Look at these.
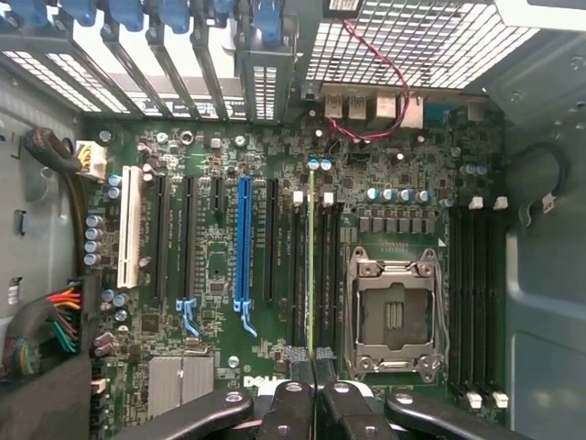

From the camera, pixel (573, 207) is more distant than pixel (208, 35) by 60 mm.
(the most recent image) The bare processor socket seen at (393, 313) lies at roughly 274 mm from the camera.
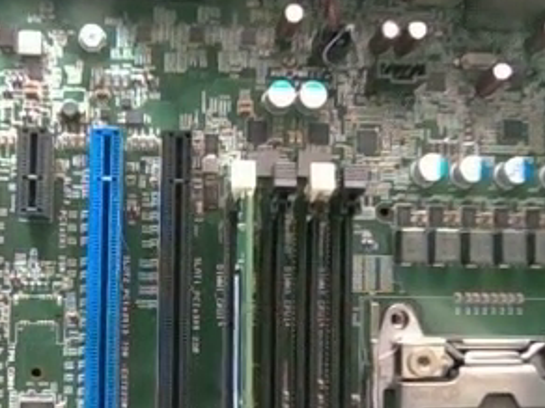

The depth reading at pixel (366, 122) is 230 mm.
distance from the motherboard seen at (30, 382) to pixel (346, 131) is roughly 120 mm
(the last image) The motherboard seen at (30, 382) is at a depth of 203 mm.
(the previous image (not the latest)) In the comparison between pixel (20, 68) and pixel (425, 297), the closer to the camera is pixel (20, 68).
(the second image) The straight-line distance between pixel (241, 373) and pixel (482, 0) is 129 mm.
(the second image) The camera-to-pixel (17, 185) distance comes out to 202 mm.
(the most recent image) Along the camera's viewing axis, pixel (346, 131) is 229 mm out.
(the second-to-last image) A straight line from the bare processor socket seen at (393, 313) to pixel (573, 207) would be 137 mm long.
